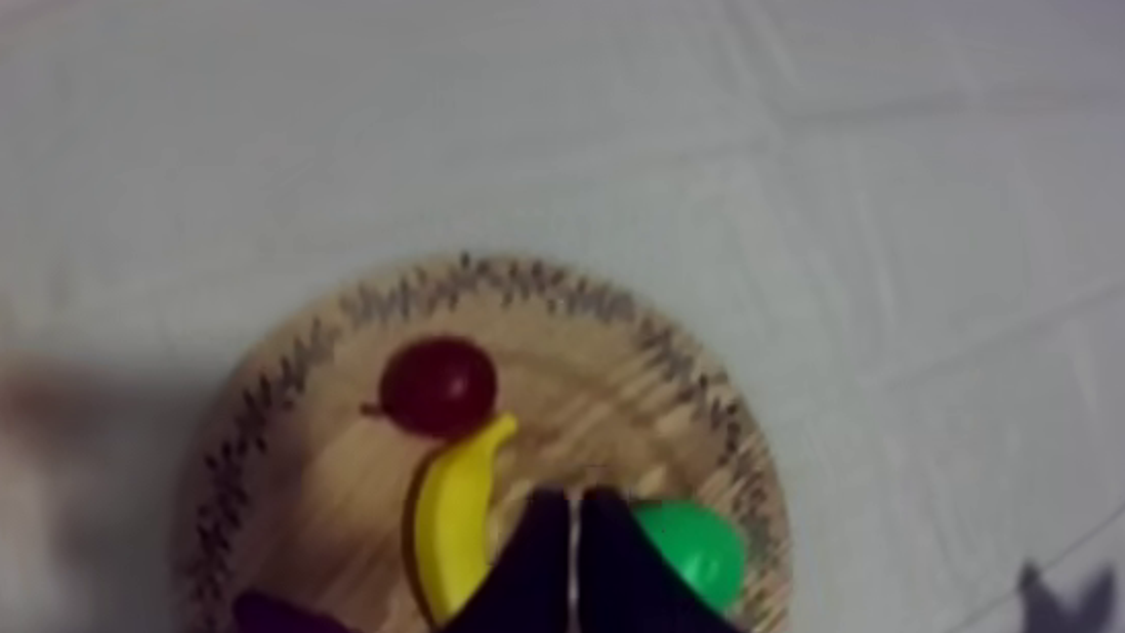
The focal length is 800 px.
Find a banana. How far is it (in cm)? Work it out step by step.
Location: (455, 488)
Edge pixels: (417, 507), (487, 522)
Size in pixels = √((487 − 417)² + (522 − 507)²) = 72 px
True size ≈ 3.4 cm
Depth = focal length × true size ÷ size in pixels = 800 × 3.4 ÷ 72 = 37.8 cm
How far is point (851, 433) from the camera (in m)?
0.458
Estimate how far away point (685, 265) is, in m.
0.454
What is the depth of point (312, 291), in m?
0.395
